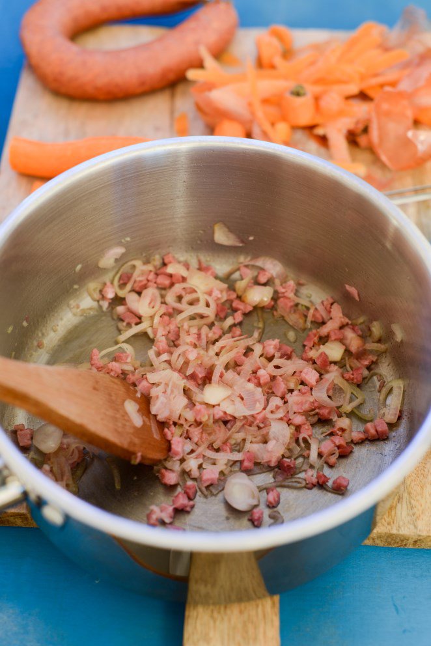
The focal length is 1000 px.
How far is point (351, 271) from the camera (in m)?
0.56
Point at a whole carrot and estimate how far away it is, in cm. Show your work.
Location: (61, 153)
Edge pixels: (9, 161), (150, 140)
Size in the image = sqrt((150 - 9)**2 + (161 - 140)**2) = 143 px
Real size ~ 8.8 cm
Depth = focal length * real size / size in the image = 1000 * 8.8 / 143 = 61.5 cm
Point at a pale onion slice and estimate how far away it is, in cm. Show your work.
Location: (241, 492)
Edge pixels: (230, 475), (251, 508)
Size in the image = sqrt((251 - 230)**2 + (508 - 475)**2) = 39 px
Real size ~ 1.9 cm
Depth = focal length * real size / size in the image = 1000 * 1.9 / 39 = 48.7 cm
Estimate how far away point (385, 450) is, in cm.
51.2
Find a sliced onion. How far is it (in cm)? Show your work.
Location: (394, 400)
Edge pixels: (387, 422), (395, 379)
Size in the image = sqrt((395 - 387)**2 + (422 - 379)**2) = 44 px
Real size ~ 2.3 cm
Depth = focal length * real size / size in the image = 1000 * 2.3 / 44 = 52.3 cm
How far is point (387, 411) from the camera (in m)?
0.52
